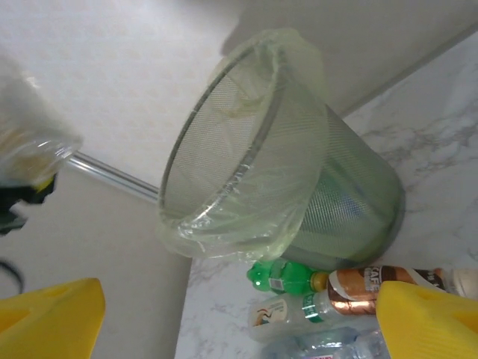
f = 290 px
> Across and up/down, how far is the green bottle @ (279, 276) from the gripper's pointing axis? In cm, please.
right by 6.4 / down by 27.3
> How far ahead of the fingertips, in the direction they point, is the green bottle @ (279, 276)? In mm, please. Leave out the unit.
309
